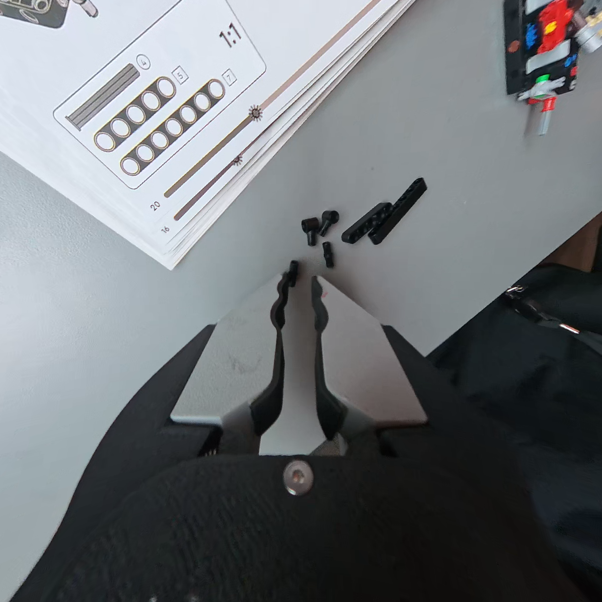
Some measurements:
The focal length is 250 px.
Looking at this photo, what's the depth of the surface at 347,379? The camera is 0.07 meters from the surface at 347,379.
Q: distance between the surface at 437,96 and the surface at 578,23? roughly 0.10 meters
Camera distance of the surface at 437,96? Its depth is about 0.16 meters.
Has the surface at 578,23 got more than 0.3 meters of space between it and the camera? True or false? false
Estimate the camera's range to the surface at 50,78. It's roughly 0.09 meters from the lens.
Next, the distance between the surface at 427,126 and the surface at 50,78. It's about 0.19 meters.
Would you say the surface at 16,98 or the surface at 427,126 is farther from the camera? I think the surface at 427,126.
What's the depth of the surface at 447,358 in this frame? That's 0.35 meters.
